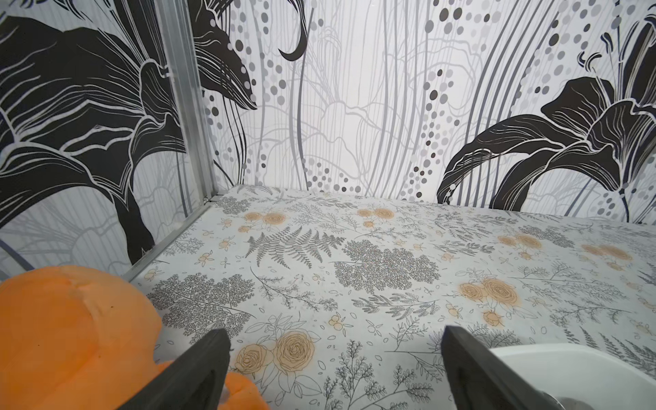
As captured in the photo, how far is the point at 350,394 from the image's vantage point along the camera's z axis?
208mm

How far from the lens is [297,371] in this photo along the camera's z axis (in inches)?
8.66

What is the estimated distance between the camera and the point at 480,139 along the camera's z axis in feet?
1.519

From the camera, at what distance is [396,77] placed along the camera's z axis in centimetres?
42.7

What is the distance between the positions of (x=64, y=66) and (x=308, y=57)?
0.324 m

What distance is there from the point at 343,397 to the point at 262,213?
1.025ft

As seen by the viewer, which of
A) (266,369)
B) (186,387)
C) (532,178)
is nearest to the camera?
(186,387)

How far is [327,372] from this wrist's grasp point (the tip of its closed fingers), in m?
0.160

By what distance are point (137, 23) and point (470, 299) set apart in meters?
0.603

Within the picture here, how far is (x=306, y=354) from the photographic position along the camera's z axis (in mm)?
234

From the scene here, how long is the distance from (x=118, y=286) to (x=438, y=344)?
31.4cm

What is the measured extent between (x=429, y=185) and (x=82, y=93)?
22.58 inches

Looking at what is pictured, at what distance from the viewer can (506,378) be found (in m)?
0.065

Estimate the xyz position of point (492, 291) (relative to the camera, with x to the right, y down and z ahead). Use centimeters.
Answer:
(22.8, 11.3, 32.9)

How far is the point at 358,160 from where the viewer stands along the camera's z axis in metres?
0.498

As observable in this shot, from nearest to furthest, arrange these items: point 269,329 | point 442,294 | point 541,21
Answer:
point 269,329 → point 442,294 → point 541,21

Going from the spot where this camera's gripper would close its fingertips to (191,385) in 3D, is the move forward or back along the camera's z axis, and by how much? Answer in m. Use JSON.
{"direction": "back", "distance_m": 0.024}

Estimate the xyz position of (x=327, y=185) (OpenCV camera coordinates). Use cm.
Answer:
(-1.1, -4.4, 52.7)

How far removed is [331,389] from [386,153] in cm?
39.8

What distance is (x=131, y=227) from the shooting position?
0.367 meters

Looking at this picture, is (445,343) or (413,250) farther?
(413,250)

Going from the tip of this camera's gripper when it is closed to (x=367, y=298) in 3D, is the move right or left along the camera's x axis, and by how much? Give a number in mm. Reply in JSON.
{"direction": "right", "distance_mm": 46}

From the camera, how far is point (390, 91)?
437 mm

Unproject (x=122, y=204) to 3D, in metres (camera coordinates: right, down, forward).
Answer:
(-0.317, -0.003, 0.348)

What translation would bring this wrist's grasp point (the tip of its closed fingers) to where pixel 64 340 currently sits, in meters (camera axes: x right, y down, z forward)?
(-0.169, 0.029, 0.050)
